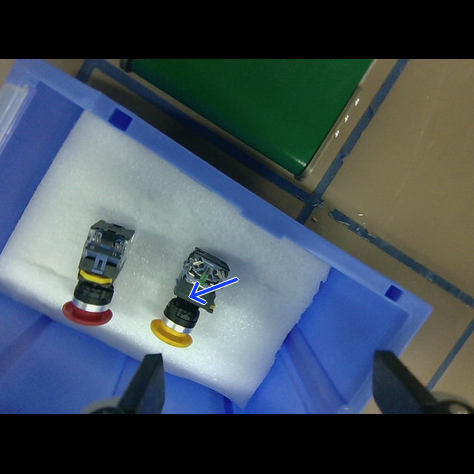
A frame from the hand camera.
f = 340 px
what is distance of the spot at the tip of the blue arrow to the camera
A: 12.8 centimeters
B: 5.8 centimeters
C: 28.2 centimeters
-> C
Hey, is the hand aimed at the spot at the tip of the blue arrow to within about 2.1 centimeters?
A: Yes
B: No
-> B
